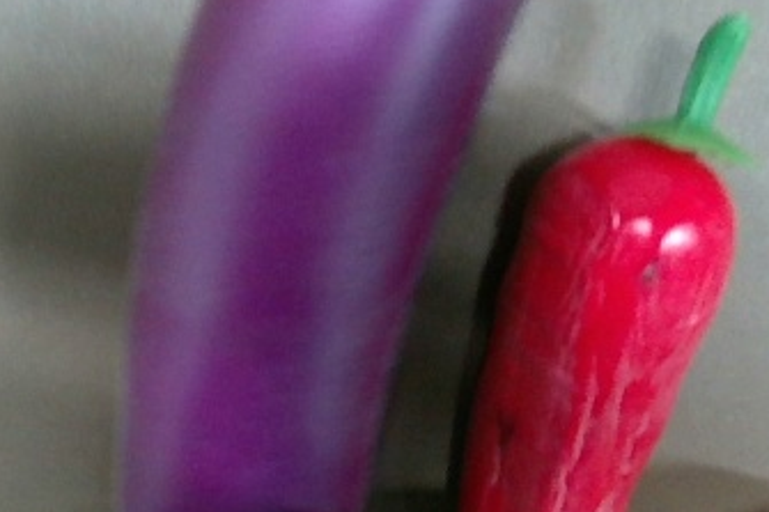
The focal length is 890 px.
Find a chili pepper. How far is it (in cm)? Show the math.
Pixel: (614, 281)
Edges: (497, 314), (685, 373)
Apparent span = sqrt((685 - 497)^2 + (373 - 314)^2) = 197 px
True span ≈ 3.0 cm
Depth = focal length * true span / apparent span = 890 * 3.0 / 197 = 13.6 cm
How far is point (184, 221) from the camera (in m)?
0.104
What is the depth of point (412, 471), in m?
0.164
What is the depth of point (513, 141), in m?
0.147
